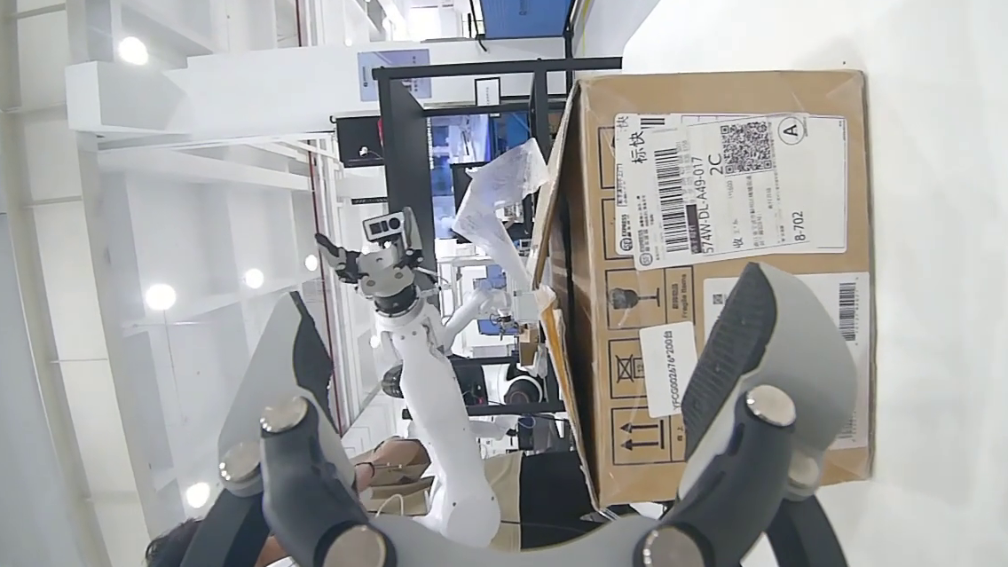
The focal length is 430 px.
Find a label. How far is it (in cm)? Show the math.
Location: (667, 345)
Opposite edges: (665, 324), (676, 412)
Span in pixels = sqrt((676 - 665)^2 + (412 - 324)^2) = 89 px
Physical span: about 4.9 cm
Depth = focal length * physical span / span in pixels = 430 * 4.9 / 89 = 23.7 cm
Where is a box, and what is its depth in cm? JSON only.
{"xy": [790, 160], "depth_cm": 23.1}
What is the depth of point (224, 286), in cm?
453.7
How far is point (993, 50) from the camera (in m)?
0.162
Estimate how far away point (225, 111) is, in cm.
382.3
